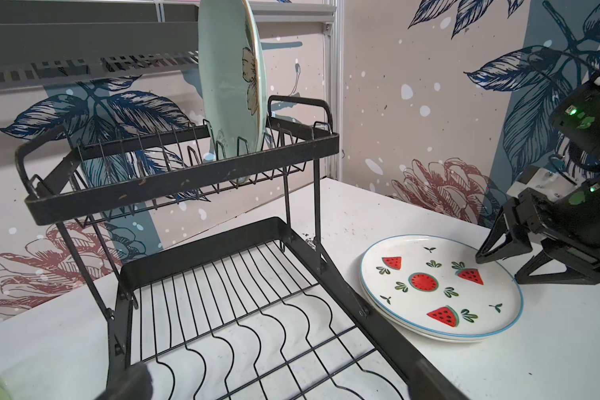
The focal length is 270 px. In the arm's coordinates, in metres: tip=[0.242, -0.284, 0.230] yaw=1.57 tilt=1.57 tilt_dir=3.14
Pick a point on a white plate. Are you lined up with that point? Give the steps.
White plate: at (445, 339)
Where the gripper would land if lowered vertically: below the picture
Offset right in the picture ≈ 0.191 m
Offset up in the picture ≈ 0.165 m
Picture right, in the arm's axes = (cos(yaw), sin(yaw)) = (cos(1.57), sin(1.57)) = (0.001, 1.000)
Picture up, in the arm's axes = (-sin(yaw), cos(yaw)) = (-1.000, 0.001)
Move = offset right * picture right + offset up * picture up = 0.191 * (0.001, 1.000) + 0.165 * (-1.000, 0.001) = (-0.165, 0.191) m
Target = tip + move = (0.242, -0.284) + (-0.165, 0.191) = (0.077, -0.093) m
Distance to move = sqrt((-0.165)^2 + 0.191^2) = 0.252 m
Lined up (within 0.02 m)? 0.252 >= 0.02, so no
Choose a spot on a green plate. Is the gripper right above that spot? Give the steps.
Green plate: at (232, 81)
Where the gripper would land if lowered vertically: below the picture
Offset right in the picture ≈ -0.040 m
Offset up in the picture ≈ 0.280 m
Picture right, in the arm's axes = (cos(yaw), sin(yaw)) = (cos(1.57), sin(1.57)) = (0.001, 1.000)
Picture up, in the arm's axes = (-sin(yaw), cos(yaw)) = (-1.000, 0.001)
Move = offset right * picture right + offset up * picture up = -0.040 * (0.001, 1.000) + 0.280 * (-1.000, 0.001) = (-0.280, -0.040) m
Target = tip + move = (0.242, -0.284) + (-0.280, -0.040) = (-0.038, -0.324) m
Distance to move = sqrt((-0.280)^2 + (-0.040)^2) = 0.283 m
Lined up (within 0.02 m)? 0.283 >= 0.02, so no
